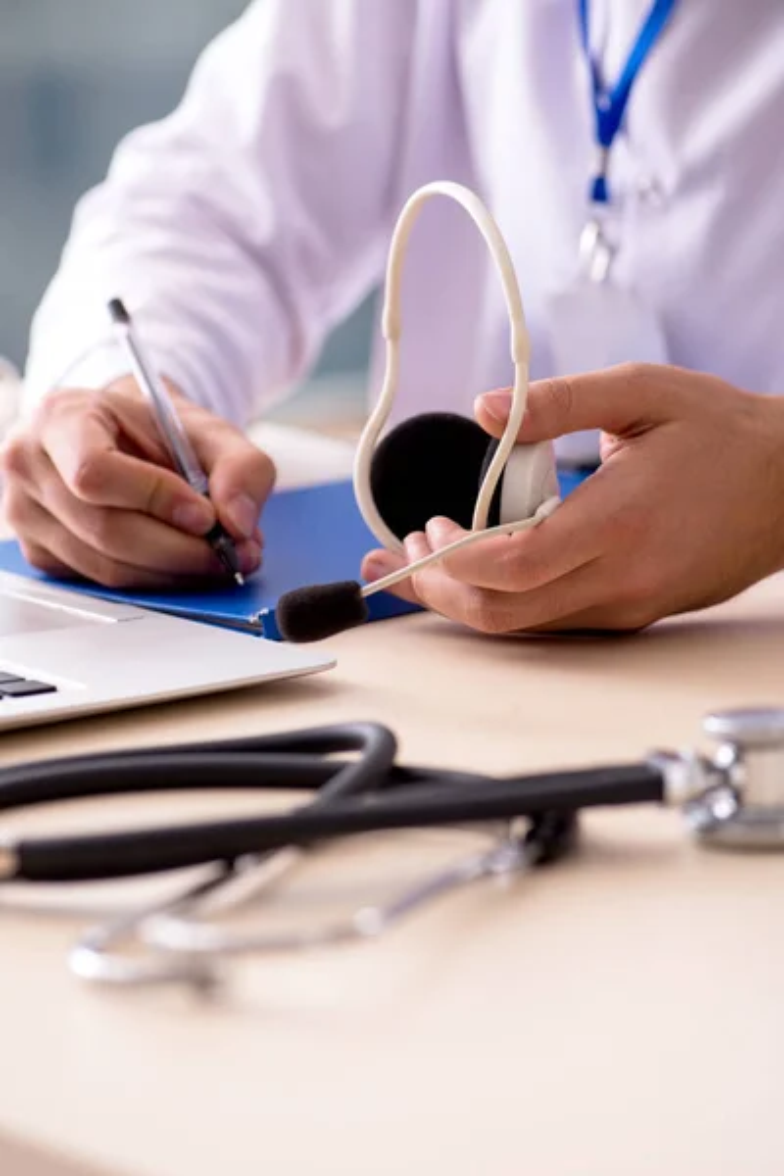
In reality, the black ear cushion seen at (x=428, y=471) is 60 mm wide.
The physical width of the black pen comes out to 10 mm.
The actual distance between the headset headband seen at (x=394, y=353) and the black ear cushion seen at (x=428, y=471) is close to 80 mm.
